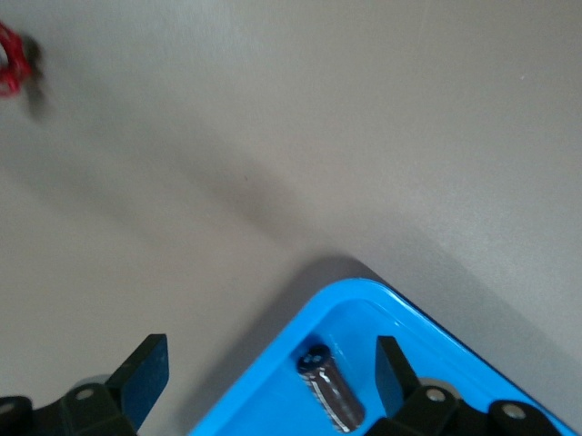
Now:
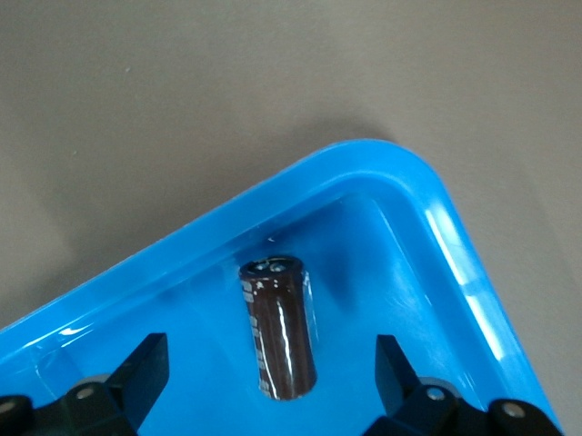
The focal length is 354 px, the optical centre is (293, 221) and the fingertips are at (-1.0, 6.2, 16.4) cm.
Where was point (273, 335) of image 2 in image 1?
[330, 398]
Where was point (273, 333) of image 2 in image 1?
[330, 397]
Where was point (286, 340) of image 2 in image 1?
[338, 398]
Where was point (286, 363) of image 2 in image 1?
[344, 411]
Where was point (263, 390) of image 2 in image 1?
[336, 430]
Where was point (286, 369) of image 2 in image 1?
[345, 414]
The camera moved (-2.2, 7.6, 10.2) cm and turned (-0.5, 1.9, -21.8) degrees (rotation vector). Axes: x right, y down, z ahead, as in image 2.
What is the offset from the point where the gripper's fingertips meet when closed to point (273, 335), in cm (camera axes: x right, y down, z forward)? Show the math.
In image 1: (330, 398)
Lens distortion: small
With the camera's turn undone = (330, 398) rotated by (0.5, -1.9, 21.8) degrees = (251, 393)
Shift in y = 393 - 335 = 58 px
Pixels from centre = 393 - 221 = 172 px
Depth = (focal length * move down - pixels from centre * move ahead) / shift = (354 * 7.6 - 172 * 10.2) / 58 = (2690.4 - 1754.4) / 58 = 936 / 58 = 16.1 cm
Right of the camera = (x - centre x) * depth / focal length = (273 - 293) * 16.1 / 354 = -0.9 cm
Down from the camera = (y - centre y) * depth / focal length = (335 - 221) * 16.1 / 354 = 5.2 cm
Offset = (right, down, depth) - fingertips = (-0.9, 5.2, 16.1) - (-1.0, 6.2, 16.4) = (0.1, -1.0, -0.3) cm
Between the fingers? maybe
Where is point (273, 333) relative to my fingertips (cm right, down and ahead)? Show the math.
In image 1: (330, 397)
Lens distortion: small
With the camera's turn undone = (330, 397) rotated by (0.5, -1.9, 21.8) degrees = (251, 392)
Shift in y = 392 - 333 = 59 px
Pixels from centre = 392 - 221 = 171 px
Depth = (focal length * move down - pixels from centre * move ahead) / shift = (354 * 7.6 - 171 * 10.2) / 59 = (2690.4 - 1744.2) / 59 = 946.2 / 59 = 16.0 cm
Right of the camera = (x - centre x) * depth / focal length = (273 - 293) * 16.0 / 354 = -0.9 cm
Down from the camera = (y - centre y) * depth / focal length = (333 - 221) * 16.0 / 354 = 5.1 cm
Offset = (right, down, depth) - fingertips = (-0.9, 5.1, 16.0) - (-1.0, 6.2, 16.4) = (0.1, -1.1, -0.4) cm
Between the fingers? maybe
